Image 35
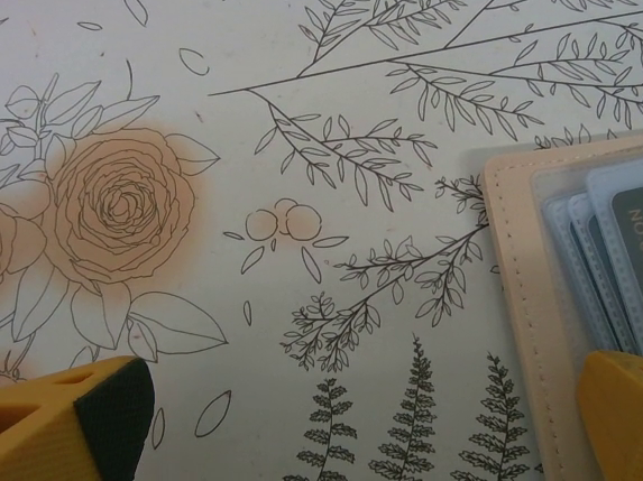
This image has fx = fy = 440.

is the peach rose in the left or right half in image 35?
left
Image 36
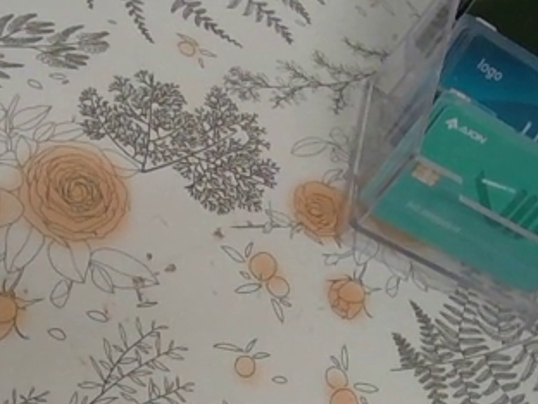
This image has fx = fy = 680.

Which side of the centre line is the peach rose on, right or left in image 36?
left
